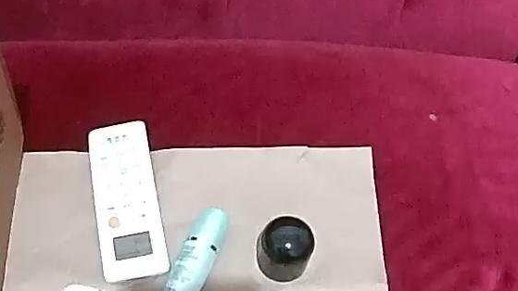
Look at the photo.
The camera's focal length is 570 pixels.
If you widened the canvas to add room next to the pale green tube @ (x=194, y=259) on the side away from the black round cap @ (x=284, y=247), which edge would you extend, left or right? left
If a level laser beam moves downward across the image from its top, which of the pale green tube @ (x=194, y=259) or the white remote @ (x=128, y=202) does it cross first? the white remote
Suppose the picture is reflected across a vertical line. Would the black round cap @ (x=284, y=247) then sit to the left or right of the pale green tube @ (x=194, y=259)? left
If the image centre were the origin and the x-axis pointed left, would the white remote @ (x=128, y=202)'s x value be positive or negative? positive
